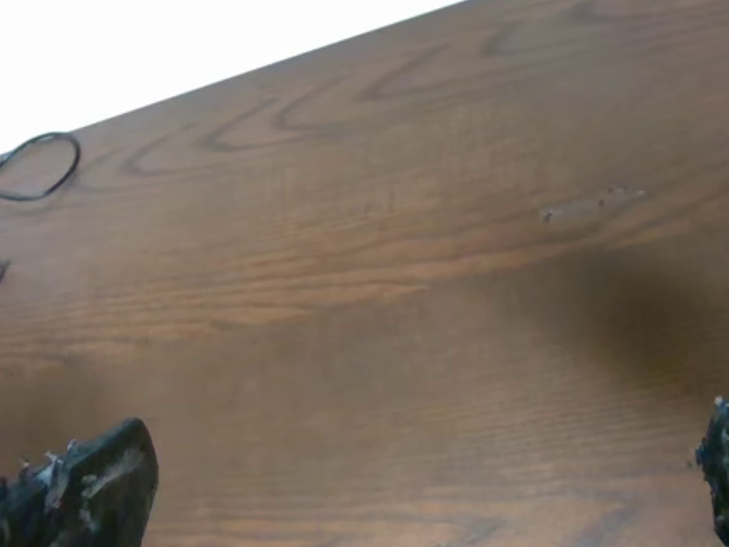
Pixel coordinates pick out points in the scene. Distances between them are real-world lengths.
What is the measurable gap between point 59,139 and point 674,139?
0.74 metres

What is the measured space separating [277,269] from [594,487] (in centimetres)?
31.9

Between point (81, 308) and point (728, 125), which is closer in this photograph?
point (728, 125)

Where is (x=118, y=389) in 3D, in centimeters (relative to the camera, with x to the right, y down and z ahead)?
(-22.0, 10.5, 51.6)

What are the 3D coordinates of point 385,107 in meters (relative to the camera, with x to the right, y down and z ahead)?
(0.023, -0.171, 0.563)

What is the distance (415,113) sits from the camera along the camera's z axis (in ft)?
1.78

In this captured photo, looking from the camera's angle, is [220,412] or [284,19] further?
[284,19]

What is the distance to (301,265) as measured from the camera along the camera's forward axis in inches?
19.84

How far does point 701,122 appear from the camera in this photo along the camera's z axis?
419 millimetres

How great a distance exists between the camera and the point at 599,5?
1.705ft

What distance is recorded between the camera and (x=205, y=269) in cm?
54.7

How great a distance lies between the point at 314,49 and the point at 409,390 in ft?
1.44

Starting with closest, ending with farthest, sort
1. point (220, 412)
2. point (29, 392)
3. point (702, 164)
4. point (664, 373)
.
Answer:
point (664, 373) → point (702, 164) → point (220, 412) → point (29, 392)

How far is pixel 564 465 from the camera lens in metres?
0.34

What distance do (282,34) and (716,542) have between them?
62.2 centimetres

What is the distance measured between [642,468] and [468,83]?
1.247 feet

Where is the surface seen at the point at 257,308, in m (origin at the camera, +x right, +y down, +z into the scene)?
(-0.094, 0.031, 0.501)

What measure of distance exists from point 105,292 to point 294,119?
267 mm

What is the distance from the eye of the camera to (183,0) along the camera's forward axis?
1.986 feet

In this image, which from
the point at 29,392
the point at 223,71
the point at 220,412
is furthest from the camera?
the point at 223,71

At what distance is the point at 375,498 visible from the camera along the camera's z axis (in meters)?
0.38

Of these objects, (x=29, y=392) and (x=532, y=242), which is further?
(x=29, y=392)

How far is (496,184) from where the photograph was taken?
0.47 meters
